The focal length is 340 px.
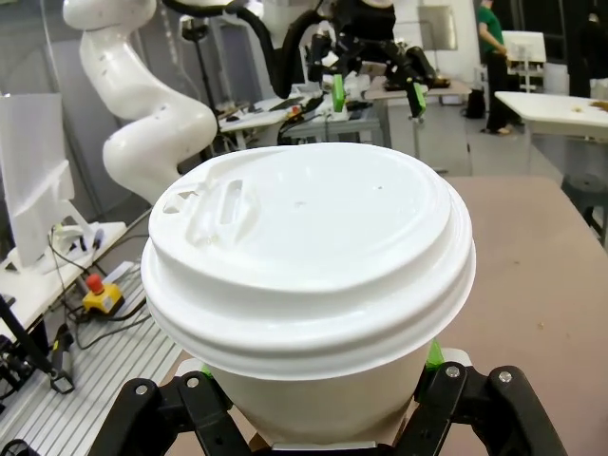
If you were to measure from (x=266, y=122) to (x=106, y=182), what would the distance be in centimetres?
226.5

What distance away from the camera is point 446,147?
10.541 ft

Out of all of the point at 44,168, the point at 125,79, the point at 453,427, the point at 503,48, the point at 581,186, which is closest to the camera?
the point at 453,427

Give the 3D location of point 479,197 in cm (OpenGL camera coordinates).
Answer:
(33.9, 7.6, -61.0)

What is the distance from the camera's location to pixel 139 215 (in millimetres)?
3315

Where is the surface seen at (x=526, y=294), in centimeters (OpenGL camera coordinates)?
(28.2, -7.4, -37.1)

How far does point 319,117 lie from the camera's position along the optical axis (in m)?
1.94

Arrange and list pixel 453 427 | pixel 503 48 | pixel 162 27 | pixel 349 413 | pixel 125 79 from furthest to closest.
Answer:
pixel 162 27 → pixel 503 48 → pixel 125 79 → pixel 453 427 → pixel 349 413

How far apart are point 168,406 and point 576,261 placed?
0.53 metres

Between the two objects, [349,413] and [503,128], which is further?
[503,128]

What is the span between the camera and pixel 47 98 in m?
0.74

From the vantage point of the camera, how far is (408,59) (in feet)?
1.22

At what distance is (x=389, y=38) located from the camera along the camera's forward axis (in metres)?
0.36

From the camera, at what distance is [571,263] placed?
0.39 m

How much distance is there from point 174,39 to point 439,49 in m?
4.12

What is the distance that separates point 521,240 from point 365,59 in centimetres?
35.7

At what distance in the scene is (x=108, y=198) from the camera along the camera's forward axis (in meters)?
3.33

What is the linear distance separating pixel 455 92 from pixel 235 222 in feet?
6.03

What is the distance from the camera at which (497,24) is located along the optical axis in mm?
2880

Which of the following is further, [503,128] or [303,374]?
[503,128]

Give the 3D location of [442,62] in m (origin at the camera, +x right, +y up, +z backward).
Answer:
(2.309, 2.910, -4.966)

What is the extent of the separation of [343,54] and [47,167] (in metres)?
0.86

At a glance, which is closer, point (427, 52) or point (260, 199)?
point (260, 199)
